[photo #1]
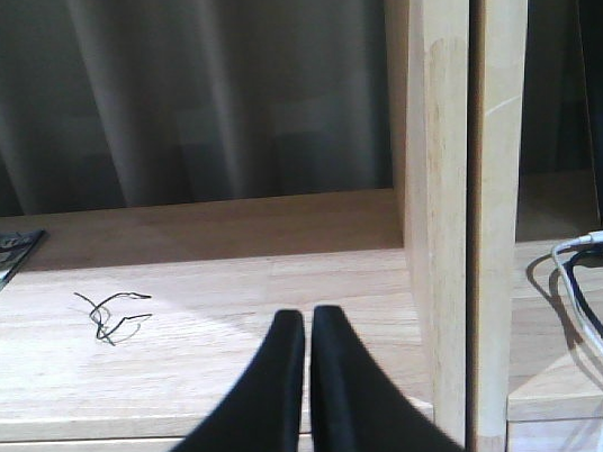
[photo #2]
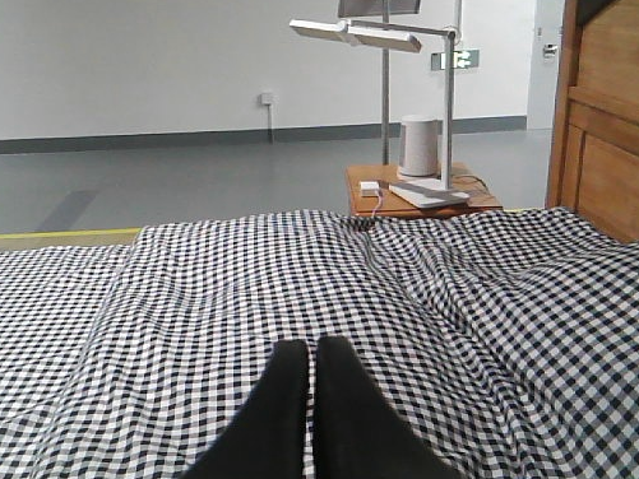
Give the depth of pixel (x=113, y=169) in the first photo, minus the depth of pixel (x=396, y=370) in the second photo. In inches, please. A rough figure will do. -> -6 in
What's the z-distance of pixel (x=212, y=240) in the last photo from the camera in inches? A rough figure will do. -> 52 in
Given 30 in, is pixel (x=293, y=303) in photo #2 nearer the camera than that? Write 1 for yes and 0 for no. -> 0
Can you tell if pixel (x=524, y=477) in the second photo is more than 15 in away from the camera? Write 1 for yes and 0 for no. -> 1
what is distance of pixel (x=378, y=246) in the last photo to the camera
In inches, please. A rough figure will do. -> 53 in
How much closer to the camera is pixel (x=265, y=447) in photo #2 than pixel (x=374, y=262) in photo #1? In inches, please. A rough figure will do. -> 15 in
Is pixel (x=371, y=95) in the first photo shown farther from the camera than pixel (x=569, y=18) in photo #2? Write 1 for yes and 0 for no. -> 0
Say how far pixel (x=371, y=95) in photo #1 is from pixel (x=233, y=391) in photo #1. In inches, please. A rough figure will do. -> 22 in
